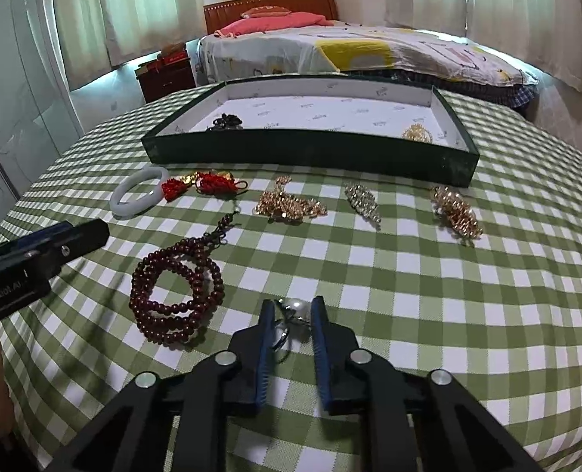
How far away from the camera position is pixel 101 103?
1.762 metres

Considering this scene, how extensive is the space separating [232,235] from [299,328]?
80 millimetres

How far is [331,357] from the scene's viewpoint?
0.257 ft

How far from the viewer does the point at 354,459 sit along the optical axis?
77 mm

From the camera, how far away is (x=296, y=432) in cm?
8.9

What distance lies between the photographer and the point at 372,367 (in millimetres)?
70

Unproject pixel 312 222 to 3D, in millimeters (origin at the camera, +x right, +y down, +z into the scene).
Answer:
(14, -9, 175)

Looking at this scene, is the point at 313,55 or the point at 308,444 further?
the point at 313,55

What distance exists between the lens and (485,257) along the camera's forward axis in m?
0.138

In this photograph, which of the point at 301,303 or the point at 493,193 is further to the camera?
the point at 493,193

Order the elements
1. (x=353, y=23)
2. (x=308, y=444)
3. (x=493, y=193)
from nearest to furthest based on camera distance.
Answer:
(x=308, y=444)
(x=493, y=193)
(x=353, y=23)

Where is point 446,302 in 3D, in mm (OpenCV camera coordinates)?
(85, 36, 123)

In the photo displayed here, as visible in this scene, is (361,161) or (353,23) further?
(353,23)

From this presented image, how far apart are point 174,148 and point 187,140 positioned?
0.022 metres

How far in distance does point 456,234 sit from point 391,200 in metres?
0.054

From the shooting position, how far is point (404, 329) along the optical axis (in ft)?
0.383

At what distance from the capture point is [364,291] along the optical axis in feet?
0.443

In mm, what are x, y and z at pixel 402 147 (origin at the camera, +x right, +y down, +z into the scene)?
(86, -69, 184)

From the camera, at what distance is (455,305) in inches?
4.73

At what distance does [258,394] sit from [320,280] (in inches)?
3.31

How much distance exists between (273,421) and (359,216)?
5.30 inches

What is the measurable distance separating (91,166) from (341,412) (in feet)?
1.440

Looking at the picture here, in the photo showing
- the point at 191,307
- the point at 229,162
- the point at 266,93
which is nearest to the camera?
the point at 191,307
